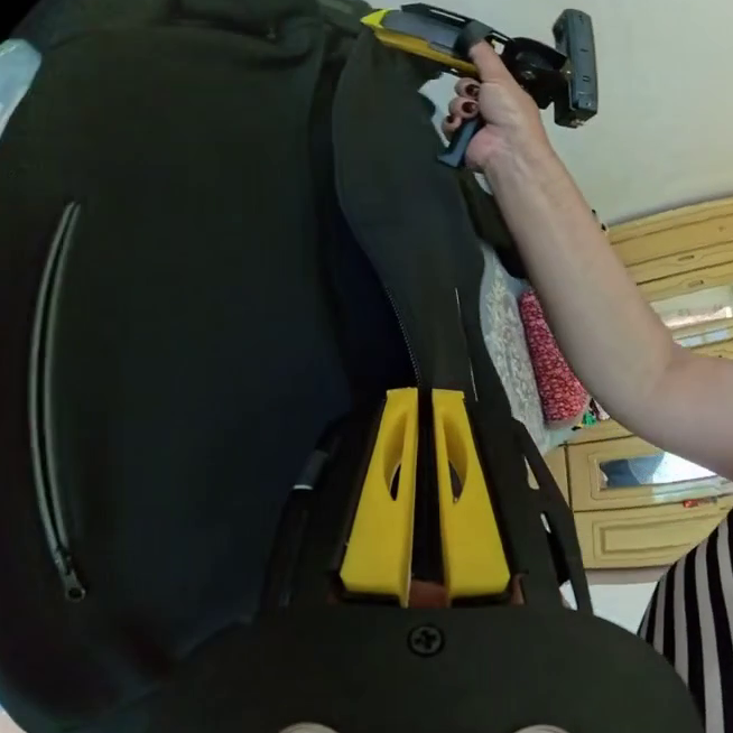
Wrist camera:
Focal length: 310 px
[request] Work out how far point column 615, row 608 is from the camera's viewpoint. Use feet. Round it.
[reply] 4
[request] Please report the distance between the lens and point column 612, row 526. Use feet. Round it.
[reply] 5
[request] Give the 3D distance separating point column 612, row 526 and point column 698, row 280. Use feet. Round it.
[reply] 6
